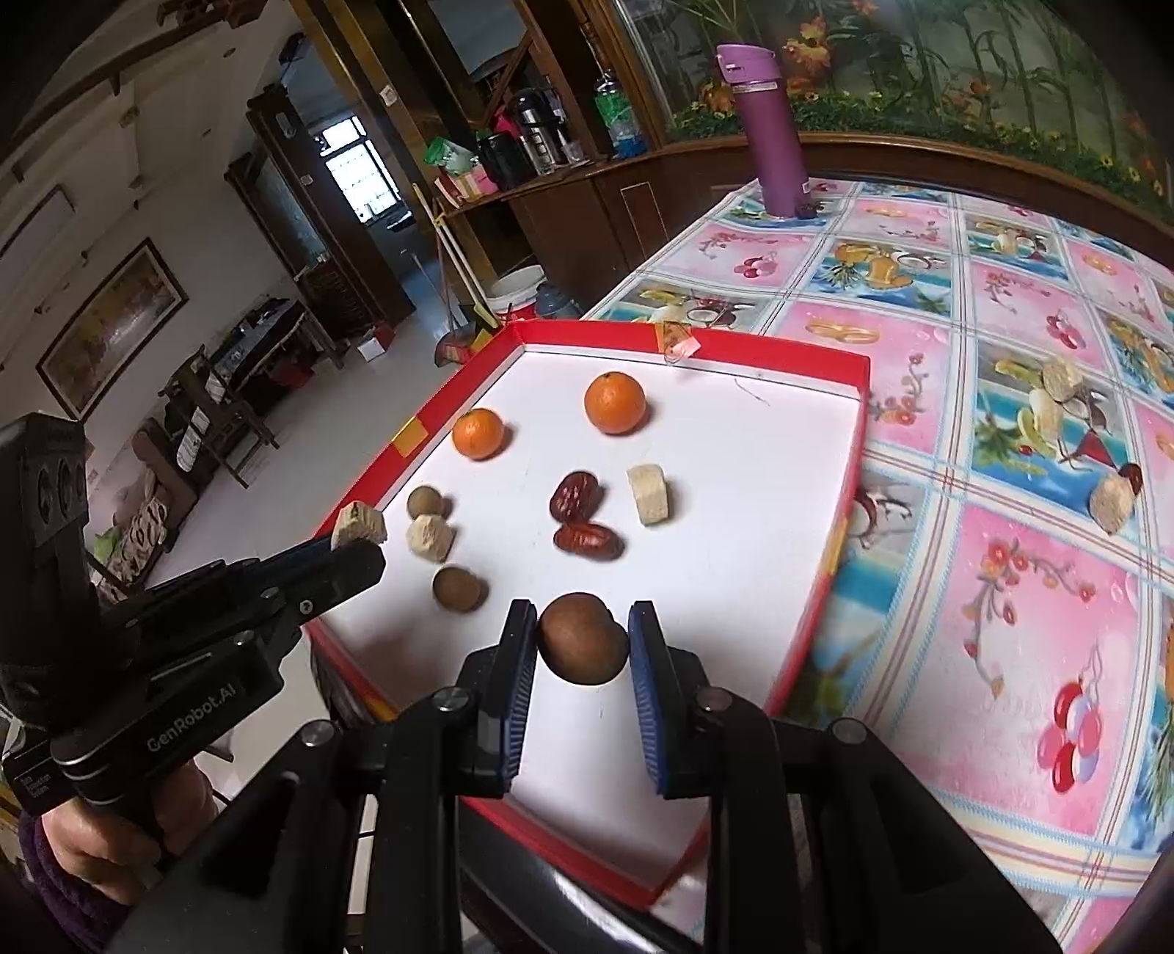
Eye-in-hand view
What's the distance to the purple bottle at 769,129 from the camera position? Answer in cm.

33.8 cm

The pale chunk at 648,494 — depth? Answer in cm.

18.8 cm

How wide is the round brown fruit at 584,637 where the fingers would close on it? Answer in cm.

2.2 cm

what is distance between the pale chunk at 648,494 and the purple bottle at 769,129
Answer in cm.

45.9 cm

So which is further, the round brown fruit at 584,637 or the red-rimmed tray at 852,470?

the red-rimmed tray

